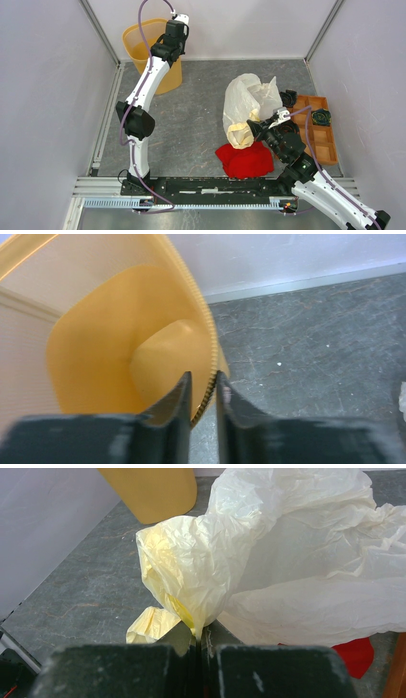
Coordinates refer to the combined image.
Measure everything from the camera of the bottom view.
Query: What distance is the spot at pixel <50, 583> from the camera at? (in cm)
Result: 62.4cm.
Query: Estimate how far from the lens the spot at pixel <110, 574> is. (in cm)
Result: Its depth is about 55.8cm.
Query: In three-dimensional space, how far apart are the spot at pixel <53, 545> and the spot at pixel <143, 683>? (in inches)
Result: They're about 34.2in apart.
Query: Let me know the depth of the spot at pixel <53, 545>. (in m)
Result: About 0.717m from the camera.
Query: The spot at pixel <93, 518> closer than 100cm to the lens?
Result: Yes
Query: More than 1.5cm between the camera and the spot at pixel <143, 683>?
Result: Yes
